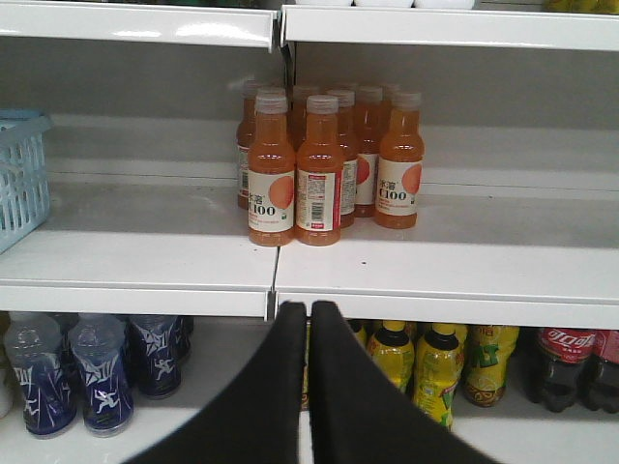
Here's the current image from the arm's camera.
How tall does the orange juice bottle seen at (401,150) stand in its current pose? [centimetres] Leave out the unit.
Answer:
18.5
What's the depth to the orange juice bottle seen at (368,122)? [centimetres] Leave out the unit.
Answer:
69.7
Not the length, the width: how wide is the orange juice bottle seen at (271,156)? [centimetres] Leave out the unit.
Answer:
5.8
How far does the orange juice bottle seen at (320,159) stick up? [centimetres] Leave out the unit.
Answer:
18.9
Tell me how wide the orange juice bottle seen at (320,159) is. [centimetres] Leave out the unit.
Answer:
5.9
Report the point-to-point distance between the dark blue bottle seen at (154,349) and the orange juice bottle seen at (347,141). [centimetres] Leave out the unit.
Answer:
43.7
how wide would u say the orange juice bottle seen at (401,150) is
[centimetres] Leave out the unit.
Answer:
5.8
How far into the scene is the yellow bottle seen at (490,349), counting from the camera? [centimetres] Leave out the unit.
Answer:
73.8
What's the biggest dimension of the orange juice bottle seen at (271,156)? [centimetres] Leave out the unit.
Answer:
19.6
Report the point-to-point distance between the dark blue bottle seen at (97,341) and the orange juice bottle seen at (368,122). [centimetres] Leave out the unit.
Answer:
48.6
